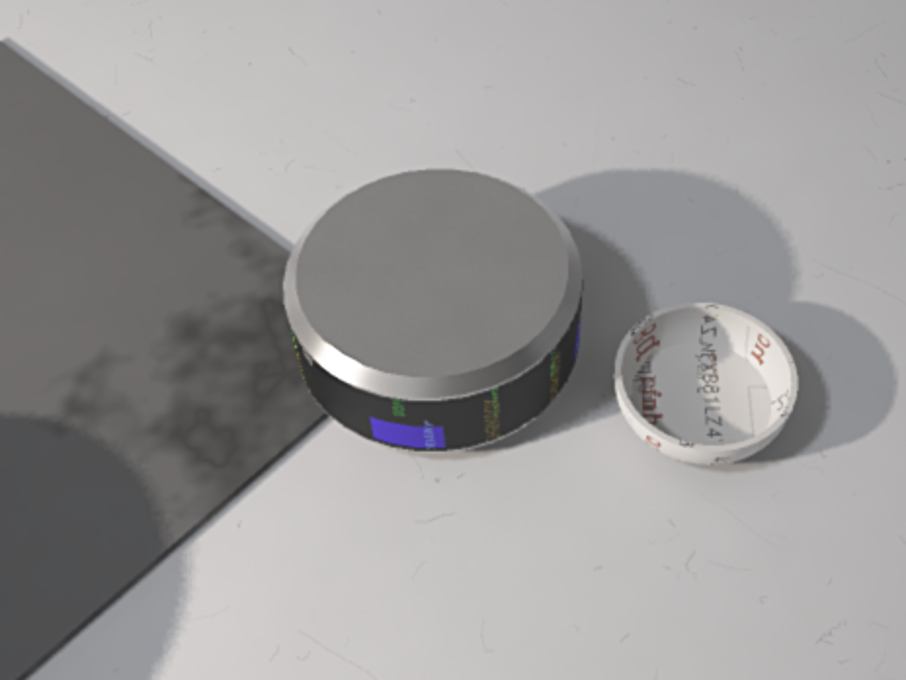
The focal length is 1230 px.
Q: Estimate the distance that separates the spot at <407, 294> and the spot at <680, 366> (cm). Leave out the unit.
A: 8.6
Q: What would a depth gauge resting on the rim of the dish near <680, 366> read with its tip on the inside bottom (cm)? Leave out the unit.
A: 1.3
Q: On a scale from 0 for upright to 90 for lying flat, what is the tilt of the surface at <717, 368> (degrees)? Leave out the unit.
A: 90
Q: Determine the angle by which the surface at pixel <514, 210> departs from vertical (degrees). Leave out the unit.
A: 90
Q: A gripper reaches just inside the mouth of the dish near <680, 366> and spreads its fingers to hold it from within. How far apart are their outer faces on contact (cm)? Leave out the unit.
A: 4.8
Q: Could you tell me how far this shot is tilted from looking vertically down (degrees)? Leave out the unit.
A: 37
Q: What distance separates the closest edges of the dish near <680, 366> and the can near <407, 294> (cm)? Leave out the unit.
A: 1.2
